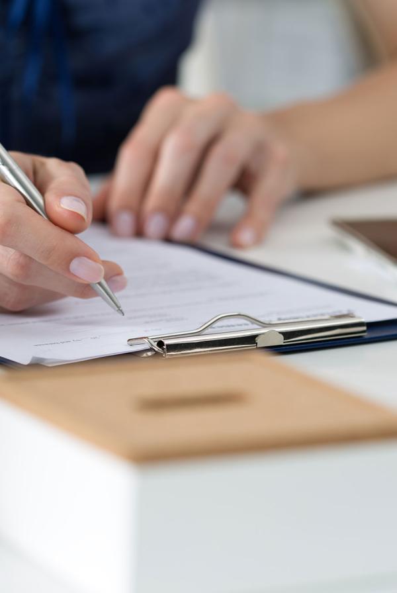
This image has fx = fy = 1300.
1. Which is closer: the spot at [21, 289], the spot at [225, 485]?
spot at [225, 485]
2. Please compare the spot at [266, 496] and the metal clip of clipboard and say which is nearer to the camera.
spot at [266, 496]
3. For this image, determine the depth of the spot at [289, 456]. Answer in cm. Roughly is fine. Digits only.
42
4. What is the distance between the spot at [21, 289] and the metal clip of clipboard at [253, 335], measured point to point in cm? Roughly is fine. Digits only.
12
